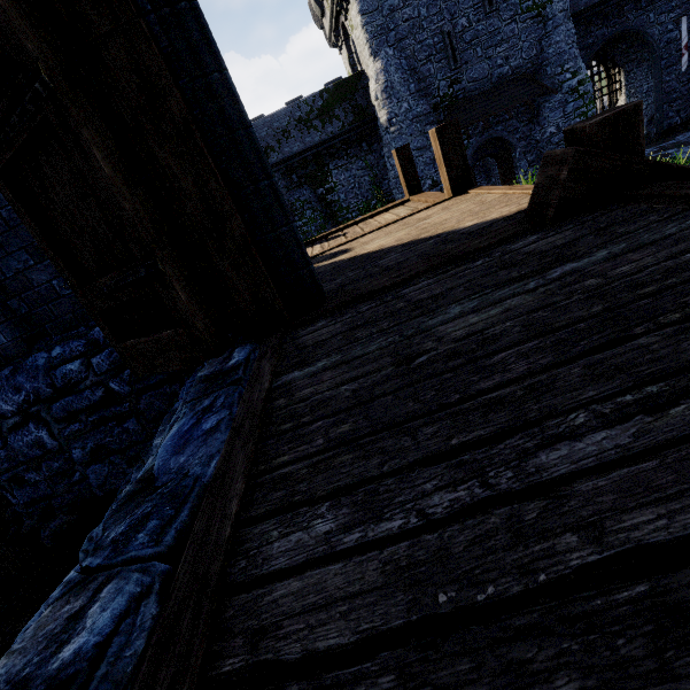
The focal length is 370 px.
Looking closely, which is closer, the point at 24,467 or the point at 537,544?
the point at 537,544

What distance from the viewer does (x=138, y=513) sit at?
1.58m

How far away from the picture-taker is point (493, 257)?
103 inches

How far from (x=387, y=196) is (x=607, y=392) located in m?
26.5

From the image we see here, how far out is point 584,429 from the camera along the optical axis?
41.4 inches

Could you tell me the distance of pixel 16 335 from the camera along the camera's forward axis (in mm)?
3822

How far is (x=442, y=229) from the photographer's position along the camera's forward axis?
3982 millimetres

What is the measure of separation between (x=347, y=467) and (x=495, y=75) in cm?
2591

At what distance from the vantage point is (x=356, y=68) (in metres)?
25.2

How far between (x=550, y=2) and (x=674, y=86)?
38.3 feet

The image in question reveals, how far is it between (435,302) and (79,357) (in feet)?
12.0

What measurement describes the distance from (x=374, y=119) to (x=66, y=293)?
24.2m

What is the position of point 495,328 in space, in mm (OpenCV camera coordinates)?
(702, -74, 1729)

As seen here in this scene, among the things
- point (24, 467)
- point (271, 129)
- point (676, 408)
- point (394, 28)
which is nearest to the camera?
point (676, 408)

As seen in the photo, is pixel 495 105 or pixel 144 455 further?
pixel 495 105

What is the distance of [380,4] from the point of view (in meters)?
19.0

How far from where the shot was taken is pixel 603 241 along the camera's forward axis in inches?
84.3

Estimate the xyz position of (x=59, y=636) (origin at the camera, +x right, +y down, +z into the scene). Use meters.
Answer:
(-0.87, 0.89, 1.09)

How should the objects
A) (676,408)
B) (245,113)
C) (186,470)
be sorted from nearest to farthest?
(676,408)
(186,470)
(245,113)

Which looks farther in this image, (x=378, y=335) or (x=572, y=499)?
(x=378, y=335)

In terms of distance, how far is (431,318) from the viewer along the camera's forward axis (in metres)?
2.10

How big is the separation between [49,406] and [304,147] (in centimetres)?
2382

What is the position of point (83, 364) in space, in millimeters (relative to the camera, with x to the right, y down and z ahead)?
(-2659, 199, 3683)
